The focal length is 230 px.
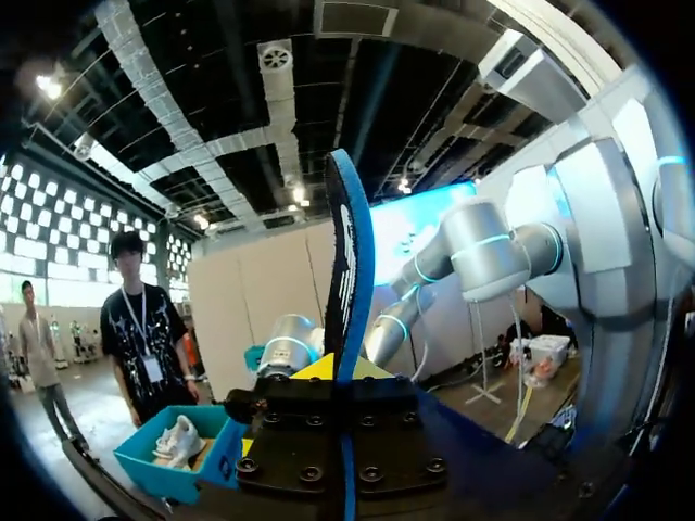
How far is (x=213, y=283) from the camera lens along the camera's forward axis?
86.45 inches

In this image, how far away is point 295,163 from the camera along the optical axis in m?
5.766

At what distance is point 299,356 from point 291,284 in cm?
180.9

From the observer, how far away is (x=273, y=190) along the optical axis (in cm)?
677.2

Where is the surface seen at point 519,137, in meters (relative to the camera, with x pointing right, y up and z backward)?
(5.149, 3.802, -4.510)

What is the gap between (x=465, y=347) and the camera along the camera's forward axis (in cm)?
226.4

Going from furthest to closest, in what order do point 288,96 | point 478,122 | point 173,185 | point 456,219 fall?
point 173,185 > point 478,122 > point 288,96 > point 456,219

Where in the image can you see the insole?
(350, 272)

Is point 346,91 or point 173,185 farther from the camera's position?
point 173,185

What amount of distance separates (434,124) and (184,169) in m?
6.908

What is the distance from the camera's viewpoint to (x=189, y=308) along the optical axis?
3.321 metres

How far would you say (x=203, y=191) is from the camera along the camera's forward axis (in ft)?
19.655

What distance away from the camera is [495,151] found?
608.2 cm

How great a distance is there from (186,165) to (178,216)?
2.568 metres

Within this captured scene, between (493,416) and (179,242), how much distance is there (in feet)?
30.468

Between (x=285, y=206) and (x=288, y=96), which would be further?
(x=285, y=206)

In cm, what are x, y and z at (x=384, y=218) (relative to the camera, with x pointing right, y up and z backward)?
(30.9, 36.8, -175.5)

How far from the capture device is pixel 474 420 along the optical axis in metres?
1.250
